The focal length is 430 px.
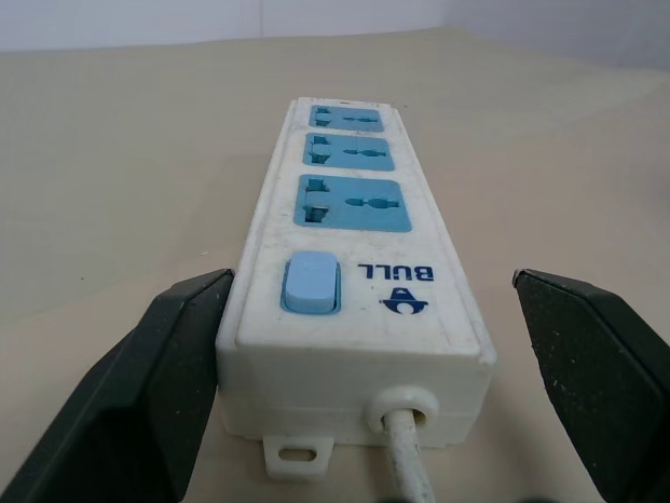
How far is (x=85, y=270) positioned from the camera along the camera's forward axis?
0.146 m

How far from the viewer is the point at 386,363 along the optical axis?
8.1 centimetres

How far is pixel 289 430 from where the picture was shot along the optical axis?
0.094 metres

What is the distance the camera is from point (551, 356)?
0.284ft

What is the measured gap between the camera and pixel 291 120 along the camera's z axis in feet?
0.625

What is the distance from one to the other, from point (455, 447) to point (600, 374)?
4.4 cm

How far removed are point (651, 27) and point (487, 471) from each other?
3.605 ft

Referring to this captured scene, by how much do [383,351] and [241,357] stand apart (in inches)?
1.07

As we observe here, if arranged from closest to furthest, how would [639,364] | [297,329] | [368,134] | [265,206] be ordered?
[639,364] < [297,329] < [265,206] < [368,134]

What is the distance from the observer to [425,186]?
0.146m

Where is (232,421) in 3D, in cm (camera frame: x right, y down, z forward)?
(-2.2, 3.7, 9.2)

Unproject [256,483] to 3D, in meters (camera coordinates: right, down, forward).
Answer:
(-0.017, 0.051, 0.092)

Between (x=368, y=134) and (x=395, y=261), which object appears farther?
(x=368, y=134)

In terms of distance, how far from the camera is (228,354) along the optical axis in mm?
80

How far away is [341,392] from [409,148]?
11.5 cm

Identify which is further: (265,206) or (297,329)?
(265,206)

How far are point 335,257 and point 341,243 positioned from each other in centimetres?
1.1

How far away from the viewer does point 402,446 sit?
0.081 meters

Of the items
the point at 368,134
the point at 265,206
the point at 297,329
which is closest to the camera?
the point at 297,329

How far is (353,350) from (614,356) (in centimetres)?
4.3

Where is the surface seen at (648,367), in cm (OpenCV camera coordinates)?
(4.6, 1.7, 6.1)

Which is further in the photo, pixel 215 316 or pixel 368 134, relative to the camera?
pixel 368 134

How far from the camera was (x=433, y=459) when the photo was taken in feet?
0.325
